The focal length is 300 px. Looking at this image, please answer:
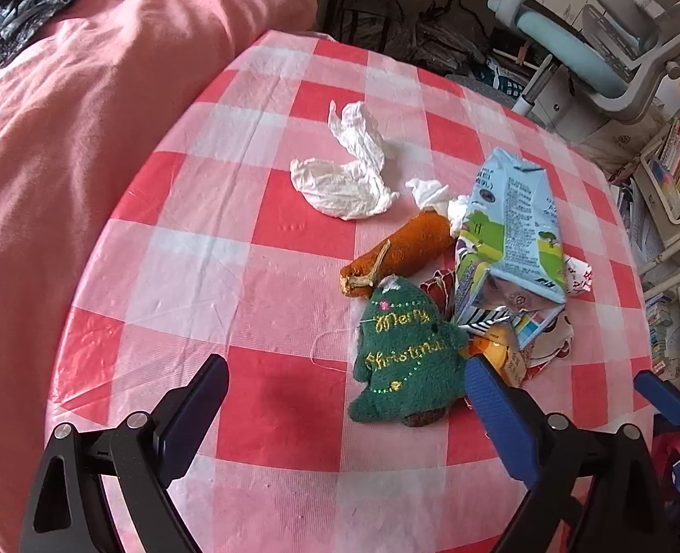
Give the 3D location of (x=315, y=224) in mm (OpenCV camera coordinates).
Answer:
(-13, -29, 164)

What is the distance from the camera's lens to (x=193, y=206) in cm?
15.1

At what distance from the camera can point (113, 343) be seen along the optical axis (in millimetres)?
113

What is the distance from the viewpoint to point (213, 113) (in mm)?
179

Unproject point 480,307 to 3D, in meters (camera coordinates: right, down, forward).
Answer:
(0.063, 0.014, 0.125)

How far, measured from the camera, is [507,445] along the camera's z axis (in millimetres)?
70

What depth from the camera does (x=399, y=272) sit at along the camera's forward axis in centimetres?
15.0

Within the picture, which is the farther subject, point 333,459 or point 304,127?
point 304,127

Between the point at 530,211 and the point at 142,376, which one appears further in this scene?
the point at 530,211

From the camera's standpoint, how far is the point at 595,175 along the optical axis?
0.28 m

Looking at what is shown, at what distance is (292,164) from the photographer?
0.16 metres

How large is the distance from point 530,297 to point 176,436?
5.28 inches

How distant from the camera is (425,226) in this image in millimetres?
158

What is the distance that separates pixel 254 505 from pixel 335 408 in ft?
0.20

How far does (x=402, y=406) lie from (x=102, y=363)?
14.1cm

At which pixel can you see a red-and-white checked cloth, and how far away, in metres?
(267, 229), 0.157 metres

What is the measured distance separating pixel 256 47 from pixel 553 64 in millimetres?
769

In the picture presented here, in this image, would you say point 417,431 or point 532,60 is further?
point 532,60
